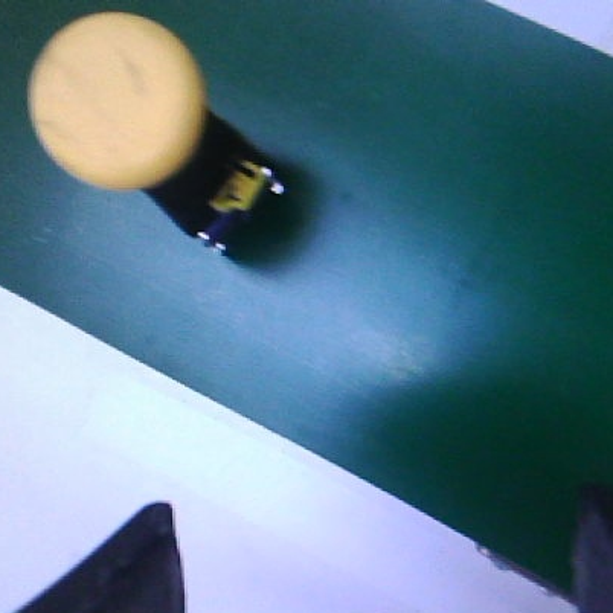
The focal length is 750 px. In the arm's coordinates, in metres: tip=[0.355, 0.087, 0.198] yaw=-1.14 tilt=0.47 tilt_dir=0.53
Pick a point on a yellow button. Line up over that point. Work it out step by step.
Yellow button: pixel (116, 84)
Going straight down, the gripper lands at: (404, 494)
Error right in the picture ~ -0.036 m
Error up in the picture ~ 0.067 m
Picture right, in the arm's axes = (cos(yaw), sin(yaw)) = (cos(-1.14), sin(-1.14)) = (0.418, -0.909)
Picture up, in the arm's axes = (-sin(yaw), cos(yaw)) = (0.909, 0.418)
Move = error right * picture right + error up * picture up = -0.036 * (0.418, -0.909) + 0.067 * (0.909, 0.418) = (0.046, 0.061) m
New position = tip + move = (0.355, 0.087) + (0.046, 0.061) = (0.401, 0.148) m
Distance to move = sqrt(0.046**2 + 0.061**2) = 0.076 m
Lined up before the move (within 0.02 m)? 0.076 >= 0.02, so no
